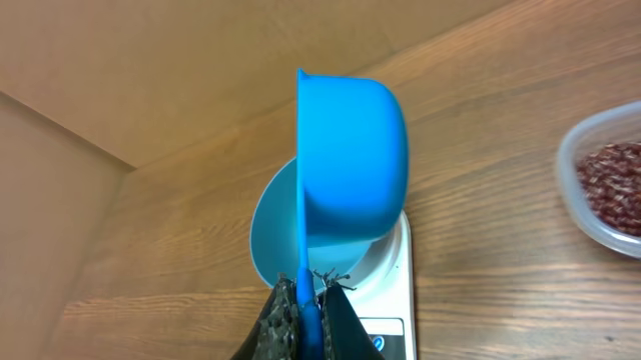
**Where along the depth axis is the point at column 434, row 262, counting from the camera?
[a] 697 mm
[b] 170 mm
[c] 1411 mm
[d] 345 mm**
d

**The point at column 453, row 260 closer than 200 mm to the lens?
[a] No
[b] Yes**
a

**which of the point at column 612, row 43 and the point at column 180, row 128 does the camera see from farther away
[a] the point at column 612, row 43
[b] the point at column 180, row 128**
b

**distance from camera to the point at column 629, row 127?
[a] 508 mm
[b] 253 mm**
b

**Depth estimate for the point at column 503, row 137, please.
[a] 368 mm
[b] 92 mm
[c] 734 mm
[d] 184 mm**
a

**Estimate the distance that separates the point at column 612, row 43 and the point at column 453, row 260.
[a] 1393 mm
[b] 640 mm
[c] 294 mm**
c

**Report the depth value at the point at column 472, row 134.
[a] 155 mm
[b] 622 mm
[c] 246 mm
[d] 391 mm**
d

